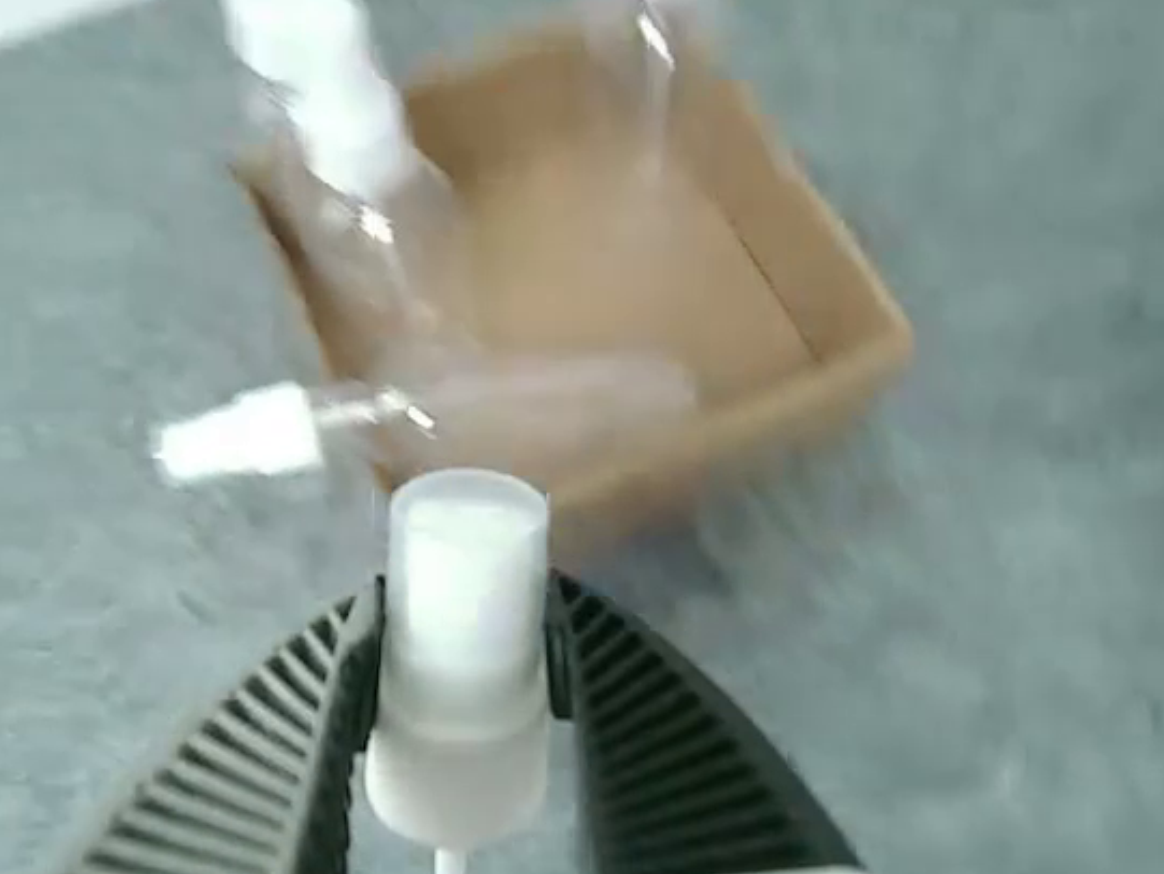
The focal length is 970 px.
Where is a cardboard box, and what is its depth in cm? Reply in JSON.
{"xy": [719, 265], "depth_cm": 29.1}
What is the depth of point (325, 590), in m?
0.269
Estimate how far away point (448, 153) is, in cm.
29.8
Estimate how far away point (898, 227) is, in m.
0.293
